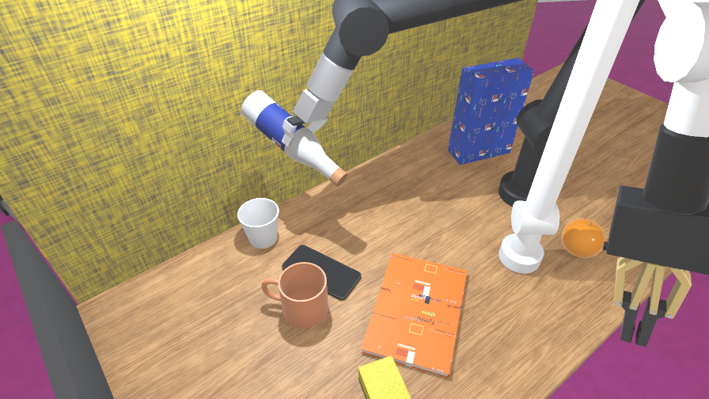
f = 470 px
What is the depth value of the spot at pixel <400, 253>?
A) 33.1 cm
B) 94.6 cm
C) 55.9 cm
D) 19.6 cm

B) 94.6 cm

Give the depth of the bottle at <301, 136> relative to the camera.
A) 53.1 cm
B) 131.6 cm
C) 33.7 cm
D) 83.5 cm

D) 83.5 cm

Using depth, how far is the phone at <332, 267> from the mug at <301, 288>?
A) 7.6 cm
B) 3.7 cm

A) 7.6 cm

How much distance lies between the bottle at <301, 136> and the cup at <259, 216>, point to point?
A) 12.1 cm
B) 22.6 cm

B) 22.6 cm

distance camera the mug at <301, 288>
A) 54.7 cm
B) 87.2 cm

B) 87.2 cm

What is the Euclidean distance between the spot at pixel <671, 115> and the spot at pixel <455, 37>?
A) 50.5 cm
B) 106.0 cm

B) 106.0 cm

